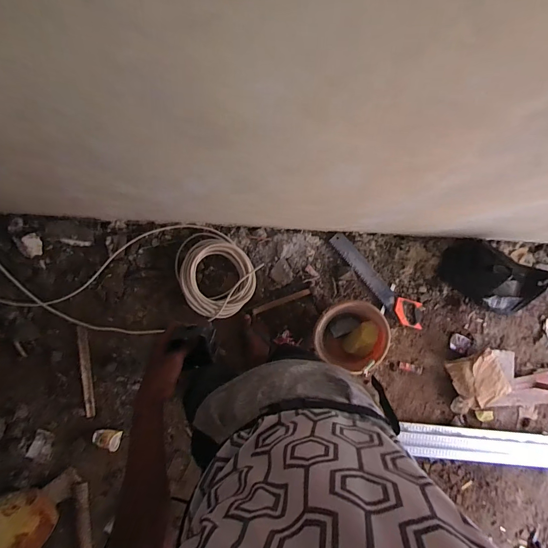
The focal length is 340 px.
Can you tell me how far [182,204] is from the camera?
0.966m

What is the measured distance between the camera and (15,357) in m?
1.199

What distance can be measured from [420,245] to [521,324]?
0.648m

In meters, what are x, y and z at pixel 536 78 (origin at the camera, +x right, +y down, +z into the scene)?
(0.299, -0.223, 0.383)

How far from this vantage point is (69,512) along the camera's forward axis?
4.092 ft

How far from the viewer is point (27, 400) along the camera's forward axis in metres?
1.201

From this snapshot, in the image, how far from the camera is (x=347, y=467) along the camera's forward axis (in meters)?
0.331

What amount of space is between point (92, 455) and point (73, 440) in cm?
9.1

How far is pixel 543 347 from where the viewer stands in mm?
1650

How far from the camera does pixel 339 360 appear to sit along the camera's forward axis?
4.440ft

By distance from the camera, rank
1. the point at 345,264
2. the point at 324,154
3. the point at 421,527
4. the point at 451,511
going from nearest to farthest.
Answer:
the point at 421,527, the point at 451,511, the point at 324,154, the point at 345,264

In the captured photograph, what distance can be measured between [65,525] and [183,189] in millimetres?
1335

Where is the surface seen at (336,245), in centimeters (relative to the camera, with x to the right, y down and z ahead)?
(27.3, -12.5, 146.4)

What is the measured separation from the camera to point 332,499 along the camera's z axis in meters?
0.282

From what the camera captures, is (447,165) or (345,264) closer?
(447,165)

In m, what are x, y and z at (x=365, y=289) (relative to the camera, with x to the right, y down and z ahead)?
(0.403, 0.069, 1.479)

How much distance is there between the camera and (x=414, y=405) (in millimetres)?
1549

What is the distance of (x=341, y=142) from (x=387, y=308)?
3.510 feet

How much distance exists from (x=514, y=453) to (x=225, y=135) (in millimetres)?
1928

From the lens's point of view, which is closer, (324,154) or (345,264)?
(324,154)

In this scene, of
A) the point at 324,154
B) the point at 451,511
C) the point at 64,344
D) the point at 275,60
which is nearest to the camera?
the point at 451,511

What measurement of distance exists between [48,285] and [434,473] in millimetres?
1802
